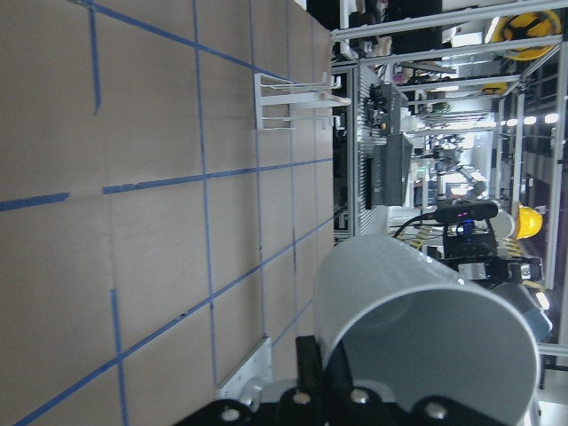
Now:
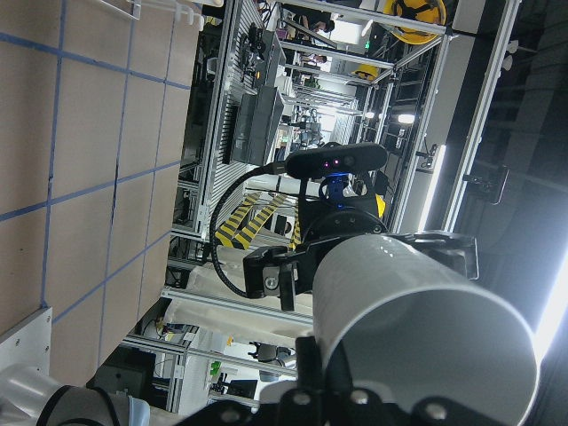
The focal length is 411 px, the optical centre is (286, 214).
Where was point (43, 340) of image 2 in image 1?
[268, 361]
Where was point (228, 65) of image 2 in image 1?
[357, 126]
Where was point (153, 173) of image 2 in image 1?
[316, 231]
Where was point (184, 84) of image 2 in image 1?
[327, 157]
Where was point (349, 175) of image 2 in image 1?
moved
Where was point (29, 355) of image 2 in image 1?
[262, 371]
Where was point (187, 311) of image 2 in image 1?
hidden
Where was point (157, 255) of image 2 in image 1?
hidden
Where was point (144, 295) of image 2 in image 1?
hidden
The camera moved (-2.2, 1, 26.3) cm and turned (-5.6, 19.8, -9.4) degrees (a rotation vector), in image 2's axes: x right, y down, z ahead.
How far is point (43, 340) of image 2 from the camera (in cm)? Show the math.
In image 1: (268, 361)
Lens distortion: small
With the camera's turn undone = (268, 361) rotated by (5.6, -19.8, 9.4) degrees = (98, 310)
Shift in x = 98 - 43 = 55 px
Pixels from centre = 98 - 286 = -188 px
Depth = (focal length * move right - pixels from centre * move ahead) / shift = (411 * (-2.2) - (-188) * 26.3) / 55 = (-904.2 - (-4944.4)) / 55 = 4040.2 / 55 = 73.5 cm
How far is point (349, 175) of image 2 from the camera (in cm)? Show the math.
In image 1: it moved, so can't triangulate
Depth: about 35.9 cm
